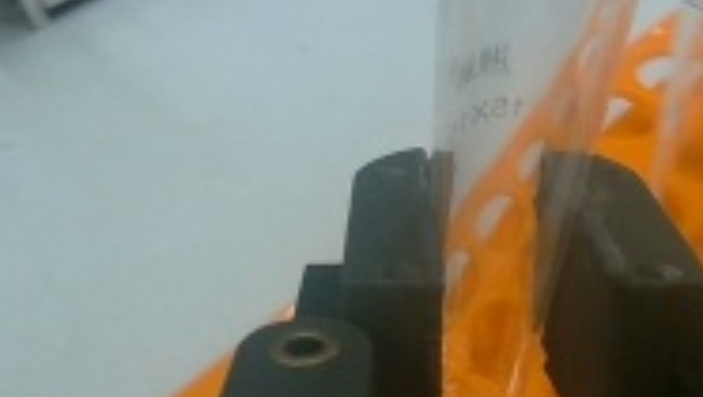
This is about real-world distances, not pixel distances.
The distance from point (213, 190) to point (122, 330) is 5.7 cm.
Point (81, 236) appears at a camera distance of 27.0 cm.
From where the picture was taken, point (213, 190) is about 27.6 cm away.
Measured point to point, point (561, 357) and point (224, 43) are 26.7 cm apart.
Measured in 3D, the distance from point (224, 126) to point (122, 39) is 7.7 cm.
